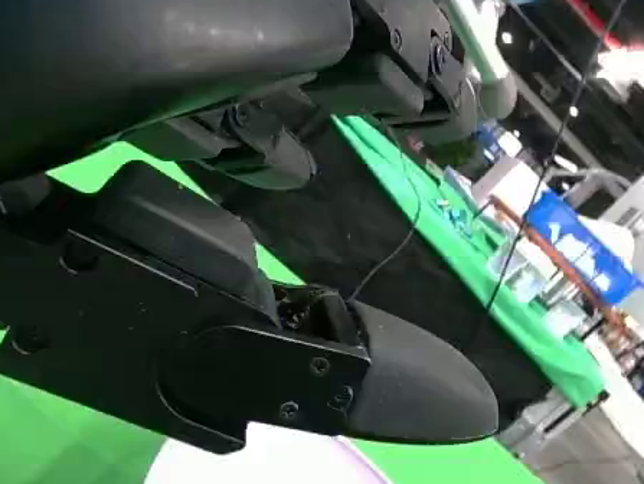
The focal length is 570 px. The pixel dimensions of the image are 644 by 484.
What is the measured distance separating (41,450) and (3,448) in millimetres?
14

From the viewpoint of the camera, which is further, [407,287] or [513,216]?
[513,216]

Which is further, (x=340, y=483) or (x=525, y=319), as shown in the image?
(x=525, y=319)

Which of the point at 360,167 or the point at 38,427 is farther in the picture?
the point at 360,167

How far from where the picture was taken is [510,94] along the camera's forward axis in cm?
146.8

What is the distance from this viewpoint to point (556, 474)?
2.845m

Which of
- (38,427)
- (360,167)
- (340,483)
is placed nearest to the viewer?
(38,427)

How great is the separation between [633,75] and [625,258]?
16.430ft

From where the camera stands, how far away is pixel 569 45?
5.431 m

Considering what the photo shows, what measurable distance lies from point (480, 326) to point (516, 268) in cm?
11.6

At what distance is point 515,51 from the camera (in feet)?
17.930

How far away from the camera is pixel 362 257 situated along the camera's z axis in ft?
2.996

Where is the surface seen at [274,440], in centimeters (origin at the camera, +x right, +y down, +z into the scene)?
(-2.4, 10.2, 29.8)

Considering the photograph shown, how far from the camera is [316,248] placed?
0.917 meters

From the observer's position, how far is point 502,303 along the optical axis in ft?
2.992

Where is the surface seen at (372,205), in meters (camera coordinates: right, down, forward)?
(0.080, -0.058, 0.887)

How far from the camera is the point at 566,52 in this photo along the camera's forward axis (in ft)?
18.006

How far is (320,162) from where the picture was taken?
876 mm

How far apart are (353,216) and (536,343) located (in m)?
0.367

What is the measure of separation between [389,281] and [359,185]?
16.6 centimetres

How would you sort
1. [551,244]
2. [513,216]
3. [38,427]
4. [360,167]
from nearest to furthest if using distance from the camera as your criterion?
[38,427] < [360,167] < [551,244] < [513,216]

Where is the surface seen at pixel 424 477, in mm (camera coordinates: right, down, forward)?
(76, 174, 421)

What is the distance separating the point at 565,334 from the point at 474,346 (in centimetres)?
17.1
